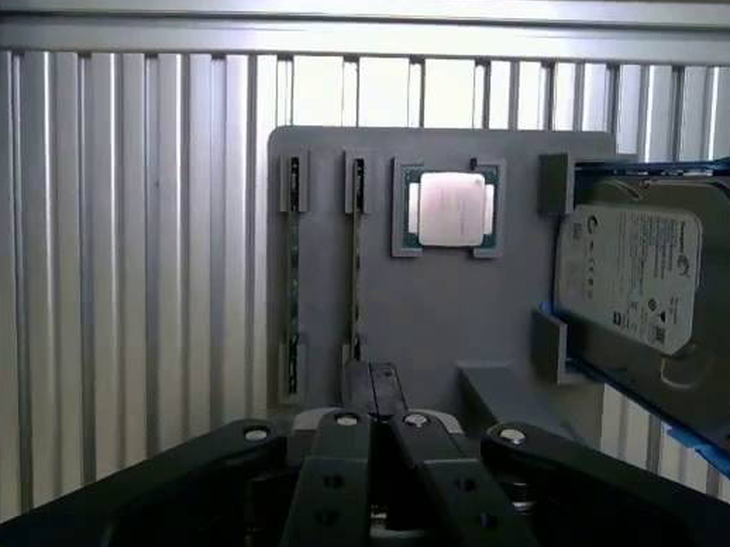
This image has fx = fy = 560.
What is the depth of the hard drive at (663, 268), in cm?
23.6
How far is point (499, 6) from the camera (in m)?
0.329
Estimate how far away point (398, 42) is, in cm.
33.1
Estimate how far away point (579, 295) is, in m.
0.297
